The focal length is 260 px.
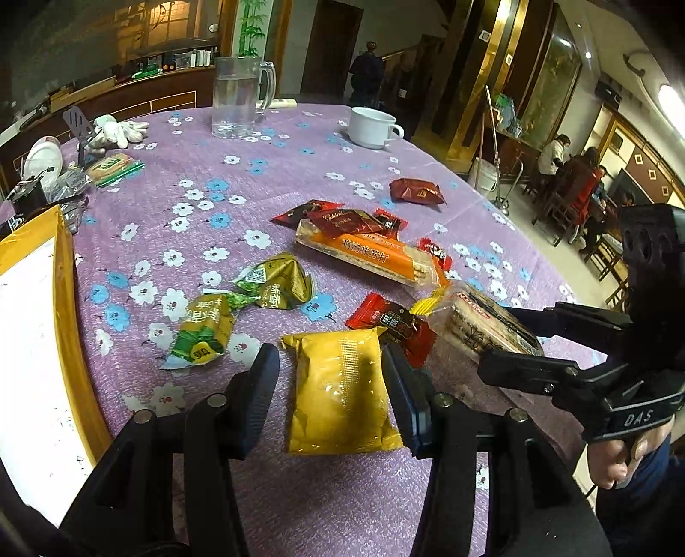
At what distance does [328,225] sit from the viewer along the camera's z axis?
0.678ft

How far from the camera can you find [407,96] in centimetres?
272.5

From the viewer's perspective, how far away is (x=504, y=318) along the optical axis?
0.14 m

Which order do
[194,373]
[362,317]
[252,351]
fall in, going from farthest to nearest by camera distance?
[362,317], [252,351], [194,373]

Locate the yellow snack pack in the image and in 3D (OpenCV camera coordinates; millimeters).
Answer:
[341, 392], at (6, 59, 130)

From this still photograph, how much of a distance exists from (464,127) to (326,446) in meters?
2.29

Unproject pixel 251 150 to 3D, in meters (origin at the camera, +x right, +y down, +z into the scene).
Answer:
(-0.120, -0.199, 0.357)

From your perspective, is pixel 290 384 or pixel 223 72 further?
pixel 223 72

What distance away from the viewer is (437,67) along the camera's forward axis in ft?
4.99

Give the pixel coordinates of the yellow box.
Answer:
[64, 274]

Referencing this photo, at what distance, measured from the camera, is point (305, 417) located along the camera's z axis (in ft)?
0.41

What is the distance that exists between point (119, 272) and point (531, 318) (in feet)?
1.05

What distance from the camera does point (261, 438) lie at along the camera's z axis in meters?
0.13

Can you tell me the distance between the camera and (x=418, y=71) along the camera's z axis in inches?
98.34

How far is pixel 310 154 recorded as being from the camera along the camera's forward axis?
0.38 meters

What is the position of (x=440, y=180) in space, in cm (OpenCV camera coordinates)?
(19.1, -17.2, 40.2)

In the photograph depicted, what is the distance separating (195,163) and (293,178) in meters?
0.14

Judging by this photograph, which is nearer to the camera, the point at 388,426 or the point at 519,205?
the point at 388,426

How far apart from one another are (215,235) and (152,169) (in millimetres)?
192
